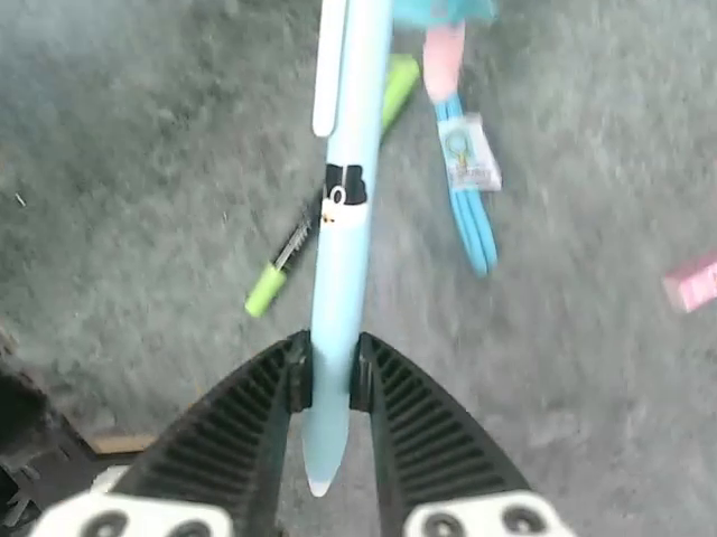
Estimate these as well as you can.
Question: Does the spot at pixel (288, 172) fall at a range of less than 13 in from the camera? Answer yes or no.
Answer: yes

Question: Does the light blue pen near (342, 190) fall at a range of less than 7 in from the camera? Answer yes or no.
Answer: yes

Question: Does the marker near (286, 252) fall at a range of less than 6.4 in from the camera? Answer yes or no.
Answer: no

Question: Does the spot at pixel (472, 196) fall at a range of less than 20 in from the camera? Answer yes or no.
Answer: yes

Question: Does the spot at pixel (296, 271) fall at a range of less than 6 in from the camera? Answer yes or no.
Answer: no

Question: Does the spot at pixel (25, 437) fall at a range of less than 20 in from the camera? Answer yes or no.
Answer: yes

